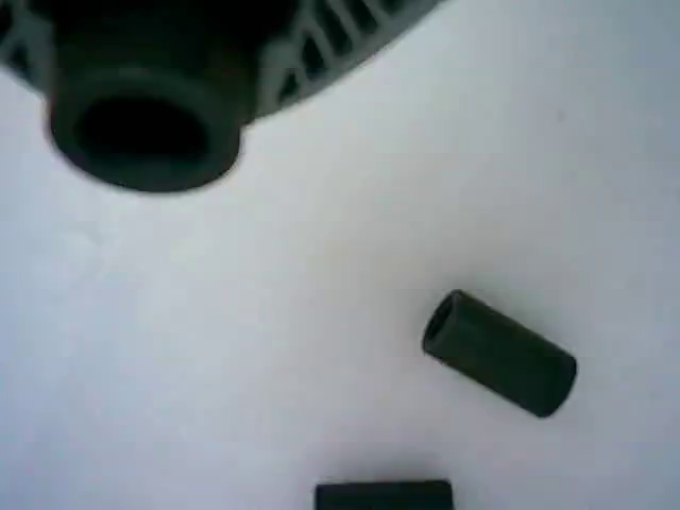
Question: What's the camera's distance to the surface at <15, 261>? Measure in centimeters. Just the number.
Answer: 26.0

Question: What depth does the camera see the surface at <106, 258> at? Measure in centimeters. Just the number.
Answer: 26.7

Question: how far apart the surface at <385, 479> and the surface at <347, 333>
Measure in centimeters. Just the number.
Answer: 7.8

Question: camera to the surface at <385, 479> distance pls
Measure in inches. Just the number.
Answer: 9.8

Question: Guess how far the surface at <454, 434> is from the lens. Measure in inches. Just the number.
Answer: 10.2

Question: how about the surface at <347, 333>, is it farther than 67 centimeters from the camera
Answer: No

